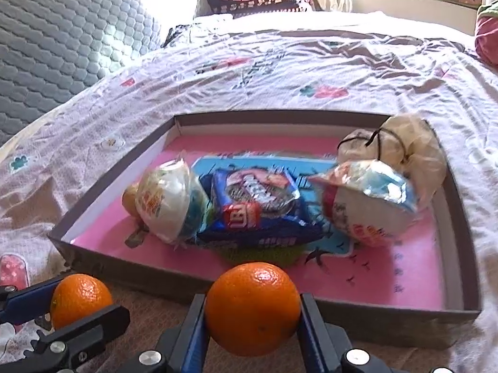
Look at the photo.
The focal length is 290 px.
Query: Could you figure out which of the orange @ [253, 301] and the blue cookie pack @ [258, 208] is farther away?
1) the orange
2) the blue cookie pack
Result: 2
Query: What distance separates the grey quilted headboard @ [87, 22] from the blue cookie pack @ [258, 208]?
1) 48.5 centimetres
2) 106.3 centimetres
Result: 2
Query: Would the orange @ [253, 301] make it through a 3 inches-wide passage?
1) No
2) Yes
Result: 2
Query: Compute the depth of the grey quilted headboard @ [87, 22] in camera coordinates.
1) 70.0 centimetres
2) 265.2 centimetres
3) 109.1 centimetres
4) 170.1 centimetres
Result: 1
